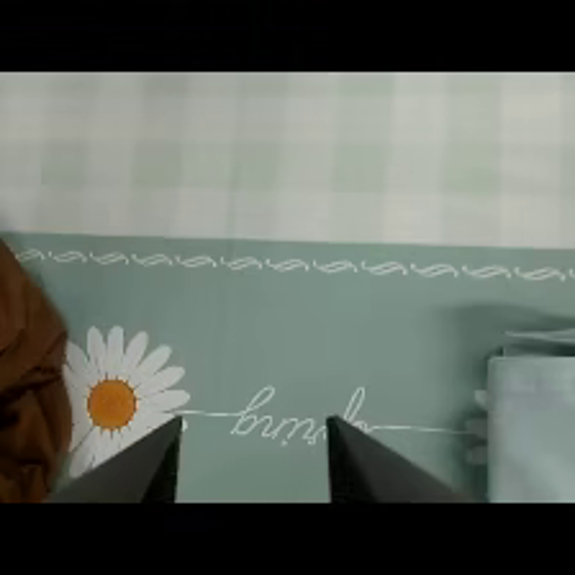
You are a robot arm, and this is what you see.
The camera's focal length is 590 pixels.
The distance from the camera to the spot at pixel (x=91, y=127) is 48.4 centimetres.
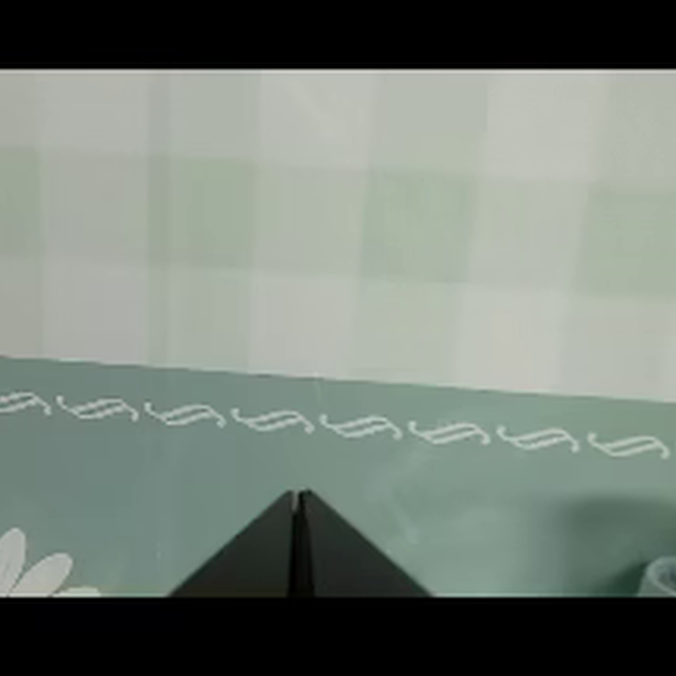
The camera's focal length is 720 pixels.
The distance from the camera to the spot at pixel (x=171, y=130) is 26.9 centimetres.
